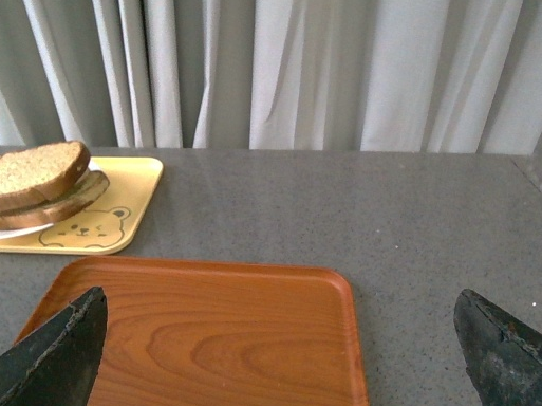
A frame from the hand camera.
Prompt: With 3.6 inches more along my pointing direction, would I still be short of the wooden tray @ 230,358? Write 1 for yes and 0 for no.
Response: 1

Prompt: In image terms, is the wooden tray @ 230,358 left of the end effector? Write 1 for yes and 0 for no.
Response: 1

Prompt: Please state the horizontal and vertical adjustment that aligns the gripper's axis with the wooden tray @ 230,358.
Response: left by 0.9 inches / down by 9.1 inches

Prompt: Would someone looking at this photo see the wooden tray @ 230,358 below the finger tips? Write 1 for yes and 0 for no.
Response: 1

